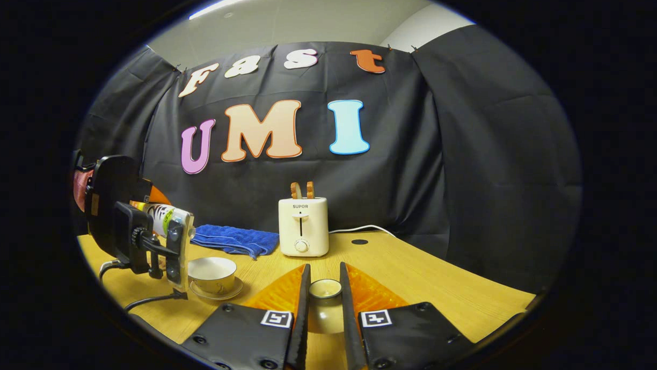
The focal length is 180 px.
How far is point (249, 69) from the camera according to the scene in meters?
0.790

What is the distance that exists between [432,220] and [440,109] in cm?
66.0

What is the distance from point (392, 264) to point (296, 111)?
2.791 feet

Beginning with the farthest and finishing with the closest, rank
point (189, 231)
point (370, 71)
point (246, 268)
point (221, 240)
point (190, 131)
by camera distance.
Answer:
1. point (370, 71)
2. point (190, 131)
3. point (221, 240)
4. point (246, 268)
5. point (189, 231)

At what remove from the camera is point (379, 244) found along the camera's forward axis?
0.556 m

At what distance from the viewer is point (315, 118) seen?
82.4cm

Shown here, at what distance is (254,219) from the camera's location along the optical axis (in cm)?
78.3

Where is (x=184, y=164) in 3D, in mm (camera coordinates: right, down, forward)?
(-837, -149, 740)

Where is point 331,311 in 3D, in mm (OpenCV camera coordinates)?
(3, 99, 89)

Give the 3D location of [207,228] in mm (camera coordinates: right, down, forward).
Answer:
(-454, 181, 512)

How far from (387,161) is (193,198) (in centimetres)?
105.4

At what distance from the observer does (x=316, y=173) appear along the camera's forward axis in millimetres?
823

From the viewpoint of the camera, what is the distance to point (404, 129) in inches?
30.40

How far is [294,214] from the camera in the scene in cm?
44.6

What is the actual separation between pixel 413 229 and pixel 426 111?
2.380 feet

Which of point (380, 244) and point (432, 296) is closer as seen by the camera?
point (432, 296)

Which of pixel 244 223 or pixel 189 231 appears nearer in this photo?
pixel 189 231

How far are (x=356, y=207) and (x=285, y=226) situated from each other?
41.3 centimetres

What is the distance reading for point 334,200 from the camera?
783 millimetres

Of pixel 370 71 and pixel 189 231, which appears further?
pixel 370 71

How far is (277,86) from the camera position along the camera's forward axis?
31.50 inches

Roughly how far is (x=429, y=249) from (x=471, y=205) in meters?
0.313

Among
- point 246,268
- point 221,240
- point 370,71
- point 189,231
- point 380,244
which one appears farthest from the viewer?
point 370,71
